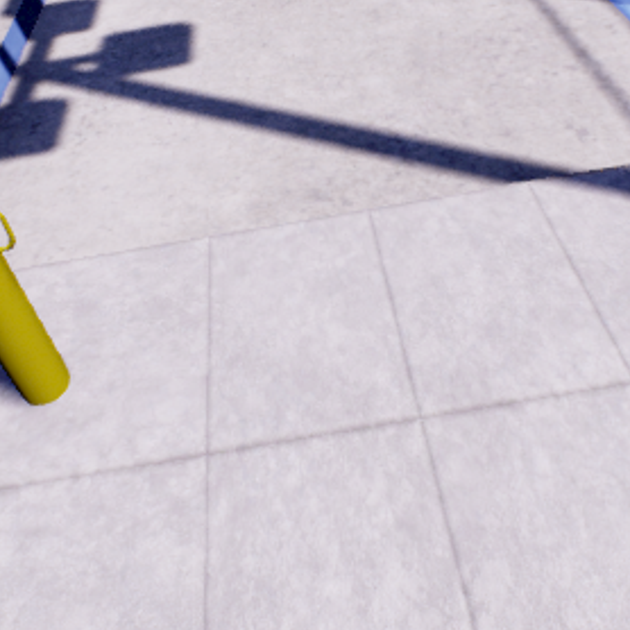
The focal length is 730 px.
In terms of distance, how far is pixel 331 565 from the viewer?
2.53 metres

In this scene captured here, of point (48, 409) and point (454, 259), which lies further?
point (454, 259)

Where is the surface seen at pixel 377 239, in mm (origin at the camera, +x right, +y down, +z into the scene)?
(305, -390, 3512)

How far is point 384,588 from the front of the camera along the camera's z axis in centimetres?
246

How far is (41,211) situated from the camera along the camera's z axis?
4188 millimetres

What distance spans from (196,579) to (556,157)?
278 cm

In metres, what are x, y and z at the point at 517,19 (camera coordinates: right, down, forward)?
(1.47, -2.14, 4.97)

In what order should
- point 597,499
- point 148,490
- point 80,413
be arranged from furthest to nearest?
point 80,413 → point 148,490 → point 597,499

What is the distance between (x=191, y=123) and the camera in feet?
15.1

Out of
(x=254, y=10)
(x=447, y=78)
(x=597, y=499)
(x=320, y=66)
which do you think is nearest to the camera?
(x=597, y=499)

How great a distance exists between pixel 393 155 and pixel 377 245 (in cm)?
87

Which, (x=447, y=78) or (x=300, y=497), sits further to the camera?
(x=447, y=78)

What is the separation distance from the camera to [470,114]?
427 cm

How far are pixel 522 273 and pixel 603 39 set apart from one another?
2.38 meters

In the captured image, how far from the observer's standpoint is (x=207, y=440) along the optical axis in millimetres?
2900

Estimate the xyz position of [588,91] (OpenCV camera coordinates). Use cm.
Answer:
(166, -137, 426)

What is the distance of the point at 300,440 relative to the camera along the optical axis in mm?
2844

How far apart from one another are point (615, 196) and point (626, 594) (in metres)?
1.89

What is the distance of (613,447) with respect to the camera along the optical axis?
2.65 meters

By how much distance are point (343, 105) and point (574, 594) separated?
313cm

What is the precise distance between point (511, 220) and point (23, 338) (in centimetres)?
223

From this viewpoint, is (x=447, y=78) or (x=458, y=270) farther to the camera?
(x=447, y=78)

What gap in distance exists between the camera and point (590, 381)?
2.84 m
